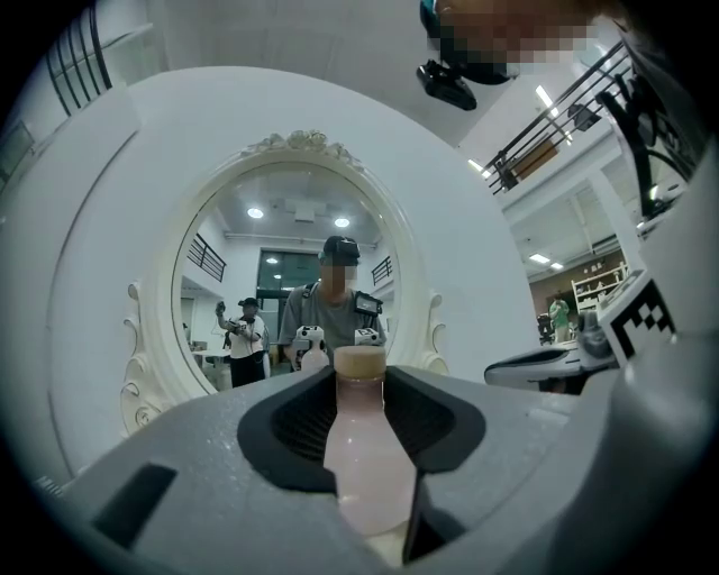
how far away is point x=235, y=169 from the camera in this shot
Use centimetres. About 28.7 centimetres.
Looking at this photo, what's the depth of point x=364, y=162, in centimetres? About 41.5 centimetres.
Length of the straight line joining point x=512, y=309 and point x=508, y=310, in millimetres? About 50 millimetres.
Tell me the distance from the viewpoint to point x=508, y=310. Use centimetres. About 48.0 centimetres.
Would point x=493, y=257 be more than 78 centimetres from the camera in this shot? No.
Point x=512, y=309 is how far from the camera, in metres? About 0.500 metres.
